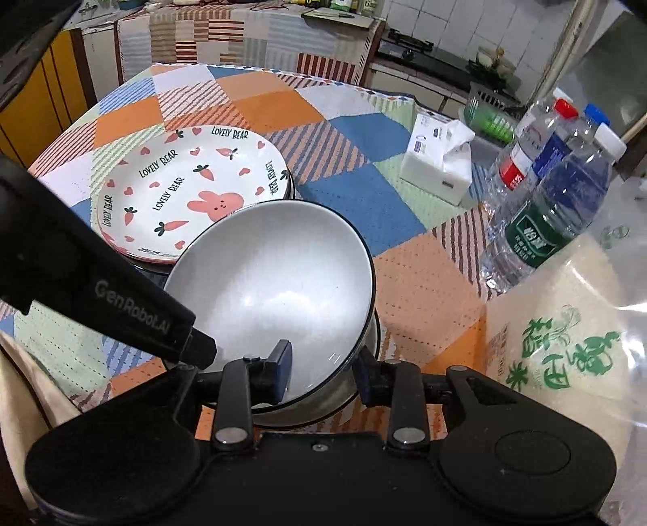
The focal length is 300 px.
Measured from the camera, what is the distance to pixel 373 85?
1.114 metres

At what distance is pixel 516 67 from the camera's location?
1.067m

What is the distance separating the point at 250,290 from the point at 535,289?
0.700 ft

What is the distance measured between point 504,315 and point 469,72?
1396mm

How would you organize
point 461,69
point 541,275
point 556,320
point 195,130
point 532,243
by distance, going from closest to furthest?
point 556,320, point 541,275, point 532,243, point 195,130, point 461,69

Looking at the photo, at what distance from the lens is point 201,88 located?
1.501ft

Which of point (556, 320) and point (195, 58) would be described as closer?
point (556, 320)

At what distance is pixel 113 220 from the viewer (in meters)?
0.242

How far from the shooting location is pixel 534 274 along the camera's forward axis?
21.5cm

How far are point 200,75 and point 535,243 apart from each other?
657mm

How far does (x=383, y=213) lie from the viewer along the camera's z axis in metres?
0.349

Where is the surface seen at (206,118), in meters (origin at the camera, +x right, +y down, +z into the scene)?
(-0.178, -0.256, 0.405)

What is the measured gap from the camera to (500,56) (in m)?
0.938

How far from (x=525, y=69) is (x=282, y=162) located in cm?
167.4

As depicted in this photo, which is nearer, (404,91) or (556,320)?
(556,320)

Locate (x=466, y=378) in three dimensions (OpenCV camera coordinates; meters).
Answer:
(0.045, 0.030, 0.081)

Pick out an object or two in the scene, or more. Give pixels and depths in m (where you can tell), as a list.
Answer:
- clear rice bag [565, 351]
- tissue box [441, 162]: 0.346 m

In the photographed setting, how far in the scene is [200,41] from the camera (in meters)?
1.012
